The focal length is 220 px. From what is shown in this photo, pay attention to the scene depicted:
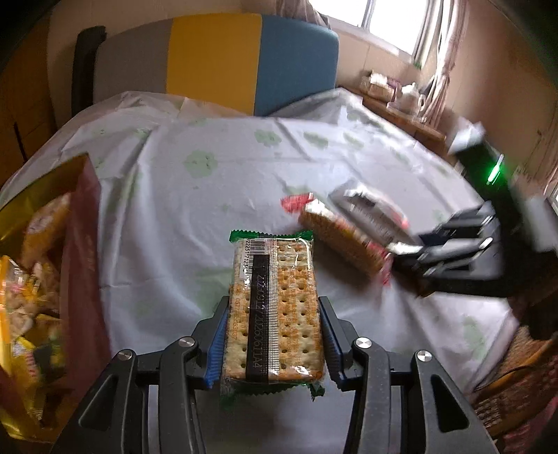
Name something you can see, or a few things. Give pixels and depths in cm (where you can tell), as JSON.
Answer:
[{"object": "cracker pack", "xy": [273, 307], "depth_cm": 10.9}, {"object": "table", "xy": [182, 210], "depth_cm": 19.3}, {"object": "snack-filled gift box", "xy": [83, 251]}]

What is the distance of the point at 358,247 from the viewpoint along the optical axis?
17.4 centimetres

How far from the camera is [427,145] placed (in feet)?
3.19

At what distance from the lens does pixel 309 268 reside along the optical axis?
126mm

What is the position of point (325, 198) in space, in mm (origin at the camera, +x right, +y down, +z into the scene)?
(61, -54, 246)

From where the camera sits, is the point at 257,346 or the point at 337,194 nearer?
the point at 257,346

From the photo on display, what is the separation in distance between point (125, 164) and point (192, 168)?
11.0cm

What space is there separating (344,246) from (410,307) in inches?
3.49

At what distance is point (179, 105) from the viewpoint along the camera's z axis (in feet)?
2.14

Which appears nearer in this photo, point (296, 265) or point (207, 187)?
point (296, 265)

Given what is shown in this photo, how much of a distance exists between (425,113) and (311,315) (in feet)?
5.57

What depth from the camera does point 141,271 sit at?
144mm

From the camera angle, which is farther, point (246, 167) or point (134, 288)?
point (246, 167)

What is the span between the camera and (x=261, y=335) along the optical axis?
0.10 metres

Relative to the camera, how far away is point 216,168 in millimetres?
245

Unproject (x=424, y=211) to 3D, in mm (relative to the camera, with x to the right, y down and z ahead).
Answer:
(241, -52, 279)

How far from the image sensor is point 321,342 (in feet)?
0.31

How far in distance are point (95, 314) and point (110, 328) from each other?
0.059ft
